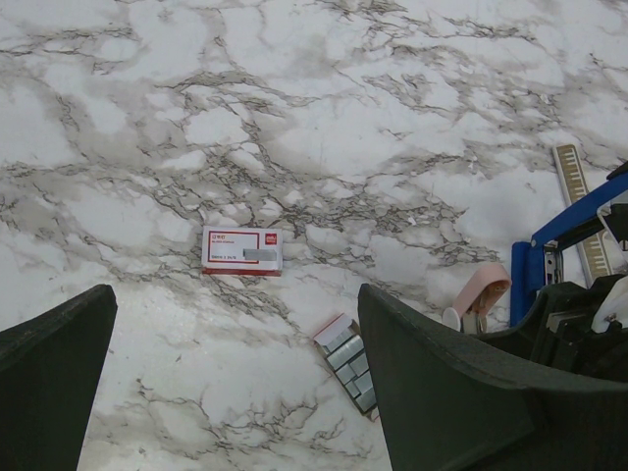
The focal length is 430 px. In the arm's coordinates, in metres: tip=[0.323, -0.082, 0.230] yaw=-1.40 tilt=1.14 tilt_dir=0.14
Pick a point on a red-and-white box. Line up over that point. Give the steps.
Red-and-white box: at (241, 249)
Spot straight below the gripper: (225, 331)
Gap right in the picture ~ 0.012 m
Gap up in the picture ~ 0.066 m
Picture right, in the arm's axes = (cos(yaw), sin(yaw)) = (cos(-1.40), sin(-1.40)) = (0.170, -0.985)
Picture up, in the arm's axes = (-sin(yaw), cos(yaw)) = (0.985, 0.170)
Move = gap right * picture right + gap up * picture up = 0.012 * (0.170, -0.985) + 0.066 * (0.985, 0.170) = (0.067, -0.001) m
Target = tip + move = (0.323, -0.082) + (0.067, -0.001) = (0.390, -0.083) m
Distance to move = sqrt(0.067**2 + (-0.001)**2) = 0.067 m
Lined up before moving (within 0.02 m)? 0.067 >= 0.02, so no
